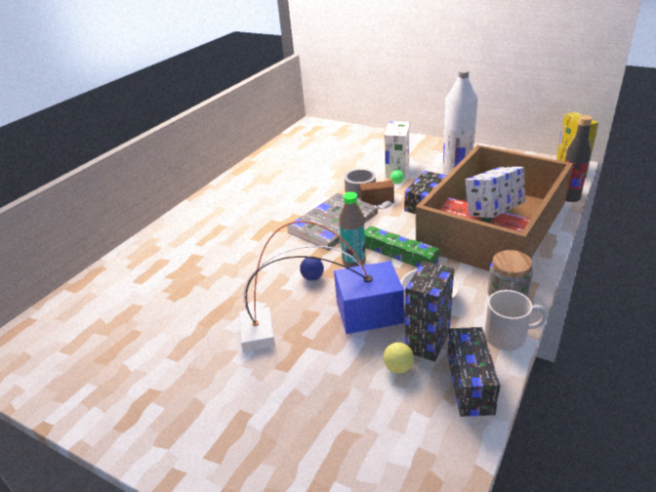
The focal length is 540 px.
As the crow flies, the spot at (336,239) to the box at (429,309) is 0.45 m.
Measured from the camera, the farther of the ball at (311,268) and the box at (429,309) is the ball.
Of the pair the spot at (417,224) and the mug at (510,328), the one farther out is the spot at (417,224).
The spot at (417,224) lies at a distance from the ball at (311,268) of about 0.28 m.
The nearer to the camera, of the spot at (600,284) and the spot at (219,372), is the spot at (219,372).
